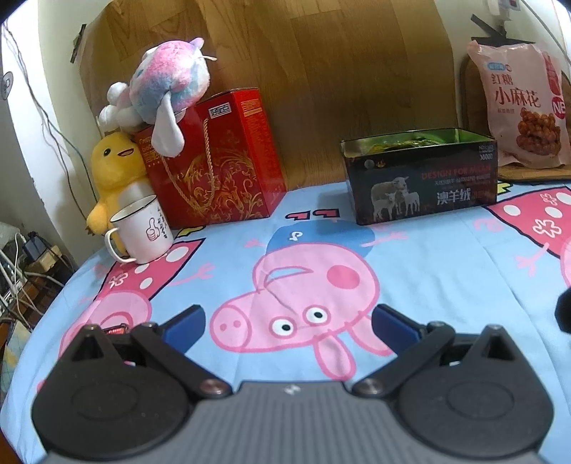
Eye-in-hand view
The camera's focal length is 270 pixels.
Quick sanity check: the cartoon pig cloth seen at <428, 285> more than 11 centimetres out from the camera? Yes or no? yes
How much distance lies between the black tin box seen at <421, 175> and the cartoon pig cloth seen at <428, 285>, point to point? Estimated: 13.7 centimetres.
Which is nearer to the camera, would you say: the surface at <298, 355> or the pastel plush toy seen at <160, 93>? It's the surface at <298, 355>.
